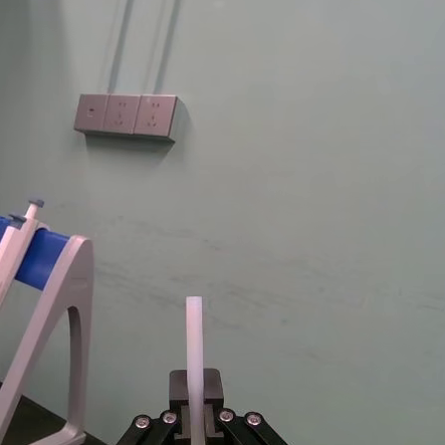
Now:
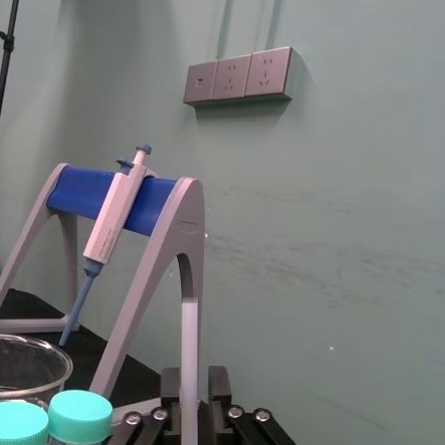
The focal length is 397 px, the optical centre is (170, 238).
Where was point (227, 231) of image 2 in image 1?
[113, 258]
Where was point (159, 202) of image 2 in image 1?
[51, 257]
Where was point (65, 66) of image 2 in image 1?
out of view
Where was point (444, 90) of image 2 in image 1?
[294, 157]
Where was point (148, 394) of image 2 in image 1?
[34, 432]
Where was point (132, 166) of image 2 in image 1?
[24, 220]
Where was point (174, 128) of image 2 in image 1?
[63, 151]
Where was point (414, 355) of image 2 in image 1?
[266, 373]
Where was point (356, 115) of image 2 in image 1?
[228, 165]
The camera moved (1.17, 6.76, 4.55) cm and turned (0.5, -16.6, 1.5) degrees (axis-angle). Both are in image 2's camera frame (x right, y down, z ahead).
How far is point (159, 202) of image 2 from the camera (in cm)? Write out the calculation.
Same point in image 1: (51, 257)
Lens distortion: small
Without the rotation = (51, 257) rotated by (-0.5, 16.6, -1.5) degrees = (170, 261)
Parallax in y = 261 − 202 = 59 px
Pixels from centre = 261 − 238 = 23 px
Depth = (focal length × move down − pixels from centre × move ahead) / parallax = (397 × 6.76 − 23 × 4.55) / 59 = (2683.72 − 104.65) / 59 = 2579.07 / 59 = 43.7 cm
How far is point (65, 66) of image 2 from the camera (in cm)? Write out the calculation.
Same point in image 1: out of view, so can't triangulate
Estimated depth ≈ 137.5 cm
